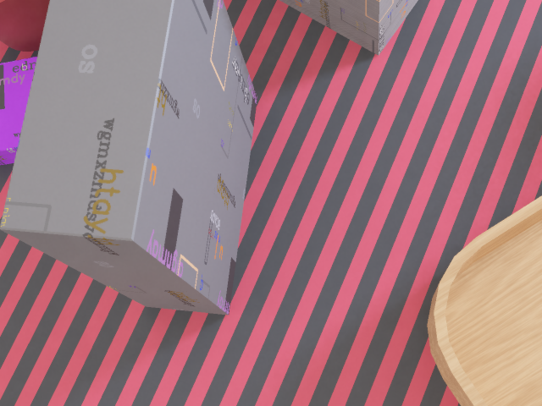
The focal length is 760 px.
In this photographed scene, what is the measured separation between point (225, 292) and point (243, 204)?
71mm

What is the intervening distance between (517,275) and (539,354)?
5.3cm

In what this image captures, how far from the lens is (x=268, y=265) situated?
0.530 metres

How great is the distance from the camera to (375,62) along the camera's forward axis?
0.563 meters

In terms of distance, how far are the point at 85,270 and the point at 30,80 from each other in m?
0.221

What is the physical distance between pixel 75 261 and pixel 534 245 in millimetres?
302

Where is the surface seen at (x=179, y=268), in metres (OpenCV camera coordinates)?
(-0.047, 0.034, 0.389)

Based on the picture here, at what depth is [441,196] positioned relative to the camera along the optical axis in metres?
0.528

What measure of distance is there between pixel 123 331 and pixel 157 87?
9.79 inches

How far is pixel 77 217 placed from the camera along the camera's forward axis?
1.049 feet

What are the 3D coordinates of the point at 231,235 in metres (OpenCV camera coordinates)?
(-0.027, 0.022, 0.511)

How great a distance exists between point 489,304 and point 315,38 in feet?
0.769

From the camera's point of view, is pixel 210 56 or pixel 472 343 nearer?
pixel 210 56

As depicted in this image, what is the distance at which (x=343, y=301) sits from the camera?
51.6 cm

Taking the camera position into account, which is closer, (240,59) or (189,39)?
(189,39)

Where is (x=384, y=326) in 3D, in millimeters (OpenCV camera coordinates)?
(76, 83, 508)

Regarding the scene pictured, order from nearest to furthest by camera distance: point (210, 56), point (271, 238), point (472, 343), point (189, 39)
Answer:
point (189, 39) < point (210, 56) < point (472, 343) < point (271, 238)

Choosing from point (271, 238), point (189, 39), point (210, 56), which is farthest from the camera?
point (271, 238)

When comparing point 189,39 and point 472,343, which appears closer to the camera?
point 189,39

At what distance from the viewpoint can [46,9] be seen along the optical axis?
563 millimetres

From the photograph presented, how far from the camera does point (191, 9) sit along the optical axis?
374mm

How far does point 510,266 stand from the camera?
19.90 inches

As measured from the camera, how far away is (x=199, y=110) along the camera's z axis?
1.322 feet
